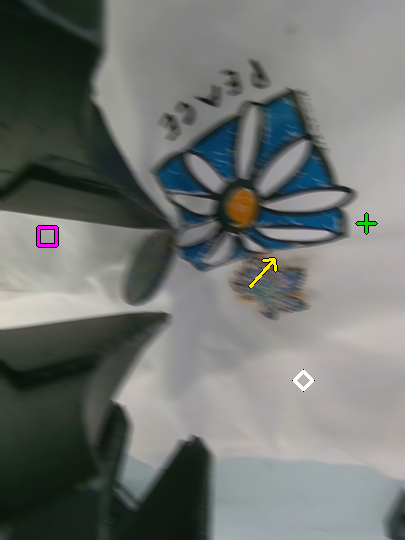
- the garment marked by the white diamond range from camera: 196 mm.
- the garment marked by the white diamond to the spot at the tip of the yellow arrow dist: 83 mm.
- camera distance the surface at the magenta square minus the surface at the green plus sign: 27 mm.
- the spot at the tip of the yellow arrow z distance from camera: 162 mm.
